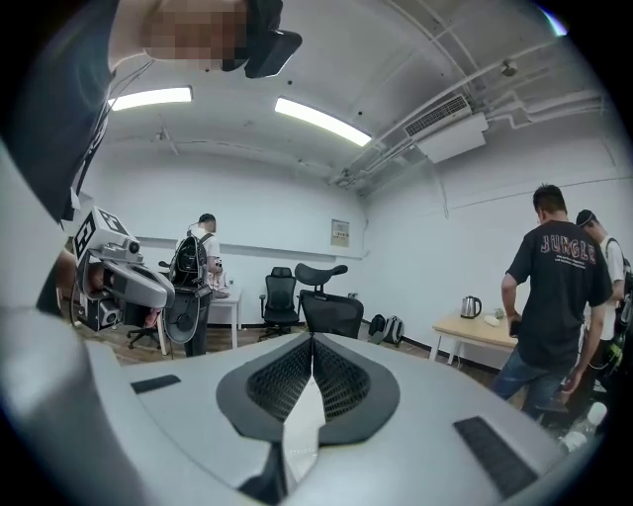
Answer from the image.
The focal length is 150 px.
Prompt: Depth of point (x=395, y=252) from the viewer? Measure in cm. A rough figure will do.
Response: 263

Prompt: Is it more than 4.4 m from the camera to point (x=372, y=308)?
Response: No

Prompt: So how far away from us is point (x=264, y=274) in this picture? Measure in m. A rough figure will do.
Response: 2.63

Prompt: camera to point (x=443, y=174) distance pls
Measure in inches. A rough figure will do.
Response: 69

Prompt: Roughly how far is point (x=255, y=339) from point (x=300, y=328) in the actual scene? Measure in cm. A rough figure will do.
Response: 88

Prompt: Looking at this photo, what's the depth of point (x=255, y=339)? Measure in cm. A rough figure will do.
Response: 212

